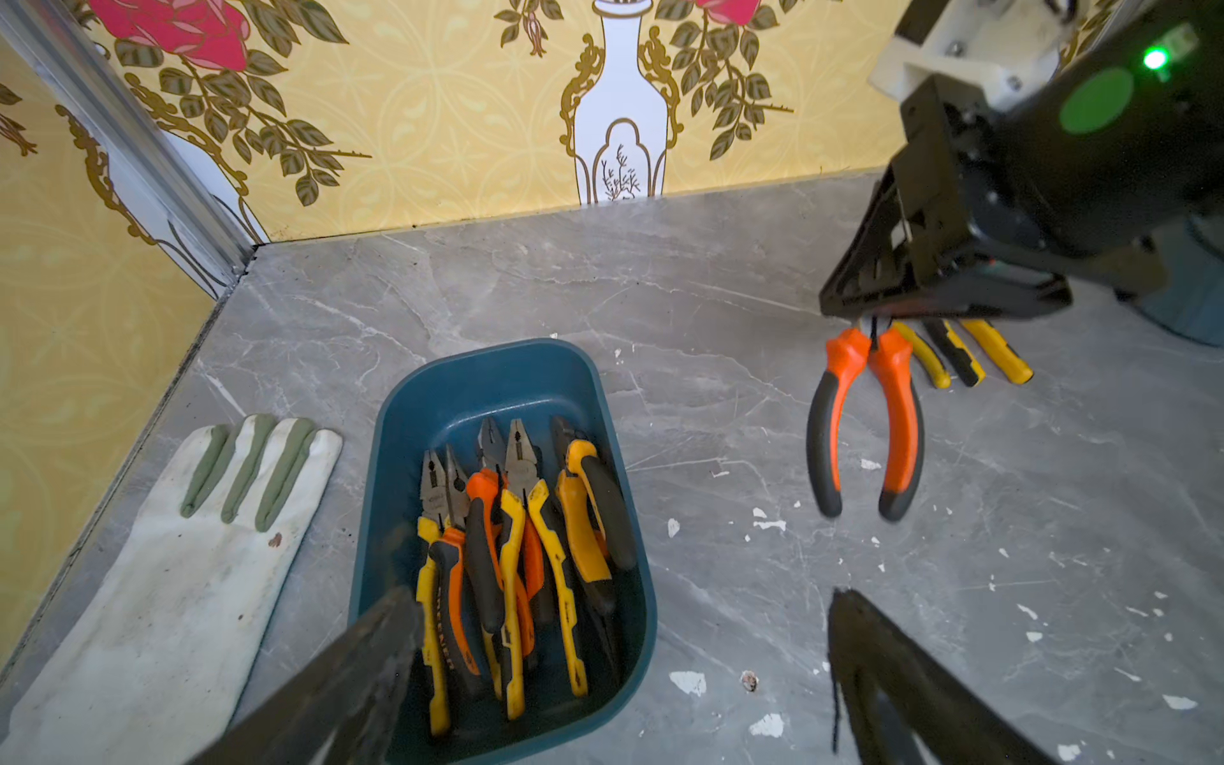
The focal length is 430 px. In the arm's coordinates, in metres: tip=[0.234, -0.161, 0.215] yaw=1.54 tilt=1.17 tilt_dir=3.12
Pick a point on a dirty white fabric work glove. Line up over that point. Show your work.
Dirty white fabric work glove: pixel (134, 692)
Spot straight below the gripper: (622, 688)
Offset right in the picture ≈ -0.301 m
Offset up in the picture ≈ 0.004 m
Picture right, in the arm's axes = (cos(yaw), sin(yaw)) = (cos(1.54), sin(1.54)) = (0.031, 1.000)
Picture up, in the arm's axes = (-sin(yaw), cos(yaw)) = (-1.000, 0.031)
Move = offset right · picture right + offset up · picture up = -0.301 · (0.031, 1.000) + 0.004 · (-1.000, 0.031) = (-0.013, -0.301) m
New position = tip + move = (0.234, -0.161) + (-0.013, -0.301) = (0.221, -0.462) m
Distance to move = √((-0.013)² + (-0.301)²) = 0.301 m
Lined up already (within 0.02 m)? 0.301 ≥ 0.02, so no
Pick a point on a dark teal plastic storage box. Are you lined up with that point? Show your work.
Dark teal plastic storage box: pixel (533, 380)
Spot straight below the gripper: (622, 688)
Offset right in the picture ≈ -0.075 m
Offset up in the picture ≈ 0.209 m
Picture right, in the arm's axes = (cos(yaw), sin(yaw)) = (cos(1.54), sin(1.54)) = (0.031, 1.000)
Picture up, in the arm's axes = (-sin(yaw), cos(yaw)) = (-1.000, 0.031)
Move = offset right · picture right + offset up · picture up = -0.075 · (0.031, 1.000) + 0.209 · (-1.000, 0.031) = (-0.211, -0.069) m
New position = tip + move = (0.234, -0.161) + (-0.211, -0.069) = (0.023, -0.230) m
Distance to move = √((-0.211)² + (-0.069)²) = 0.222 m
Lined up (within 0.02 m)? 0.222 ≥ 0.02, so no
